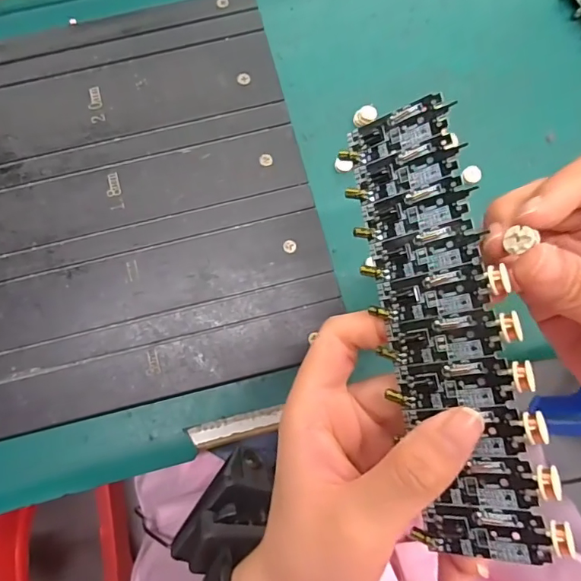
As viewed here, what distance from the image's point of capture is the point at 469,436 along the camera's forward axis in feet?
0.507

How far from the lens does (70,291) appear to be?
0.786 feet

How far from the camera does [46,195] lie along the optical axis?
0.806ft

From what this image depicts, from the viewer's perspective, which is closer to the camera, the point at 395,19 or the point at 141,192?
the point at 141,192

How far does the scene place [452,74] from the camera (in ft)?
0.988

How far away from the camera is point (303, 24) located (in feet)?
0.986

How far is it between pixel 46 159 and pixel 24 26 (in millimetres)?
95

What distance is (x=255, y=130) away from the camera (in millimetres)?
269

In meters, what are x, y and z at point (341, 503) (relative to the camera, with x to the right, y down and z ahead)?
(0.017, 0.073, 0.161)

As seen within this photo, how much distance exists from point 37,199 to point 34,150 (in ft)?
0.100

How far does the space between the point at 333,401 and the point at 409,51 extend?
0.778ft

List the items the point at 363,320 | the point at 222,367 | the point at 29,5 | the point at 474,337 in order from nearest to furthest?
the point at 474,337, the point at 363,320, the point at 222,367, the point at 29,5

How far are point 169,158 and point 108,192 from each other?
4.0cm

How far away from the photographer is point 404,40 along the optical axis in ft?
1.001

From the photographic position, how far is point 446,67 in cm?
30.2

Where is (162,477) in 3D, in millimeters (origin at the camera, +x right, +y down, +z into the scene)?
(-126, 182, 440)

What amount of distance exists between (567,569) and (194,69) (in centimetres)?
32.1

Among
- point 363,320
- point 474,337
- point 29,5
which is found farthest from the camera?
point 29,5

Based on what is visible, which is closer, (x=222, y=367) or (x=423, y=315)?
(x=423, y=315)

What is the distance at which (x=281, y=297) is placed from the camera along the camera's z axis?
254 millimetres

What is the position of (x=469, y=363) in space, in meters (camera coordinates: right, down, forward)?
(0.059, 0.024, 0.163)

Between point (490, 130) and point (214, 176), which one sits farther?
point (490, 130)
